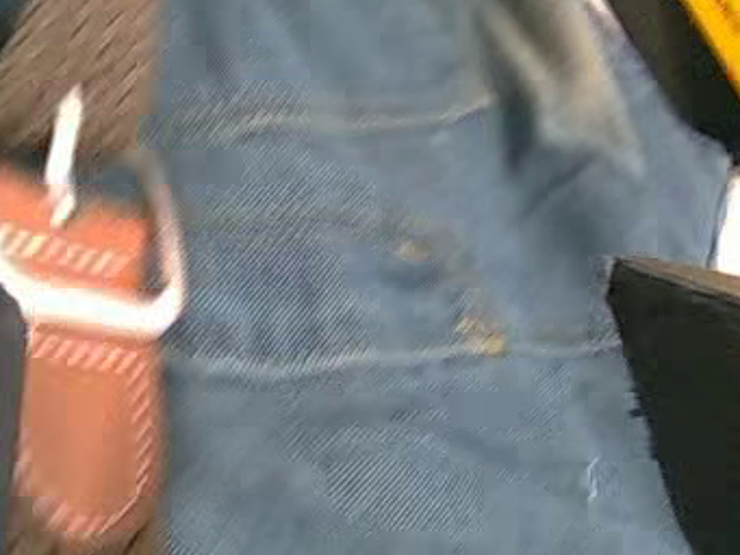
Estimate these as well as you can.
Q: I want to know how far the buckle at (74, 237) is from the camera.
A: Close to 13.5 centimeters.
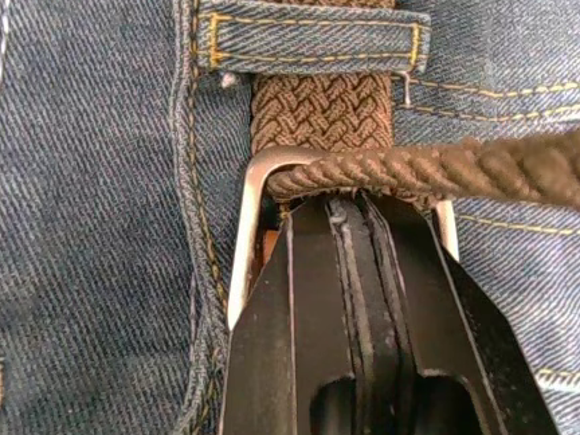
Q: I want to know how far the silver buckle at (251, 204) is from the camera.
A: Close to 9.9 centimeters.
